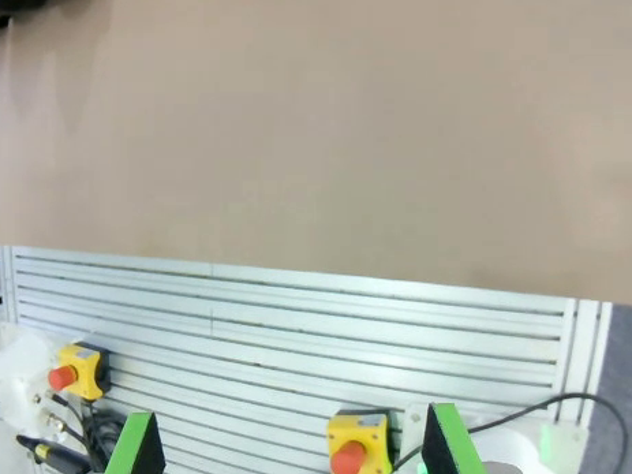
distance from camera to point (8,288): 34 inches
spatial distance point (236,26) to point (617,81): 15 inches
point (482,17) camera range: 16 inches
point (617,81) depth estimate: 14 inches
distance from camera to point (283,137): 19 inches
less depth (point (236,26) vs point (228,384)): point (236,26)
sensor-to-point (599,232) distance: 15 inches
real distance point (8,288) to point (228,384): 21 inches
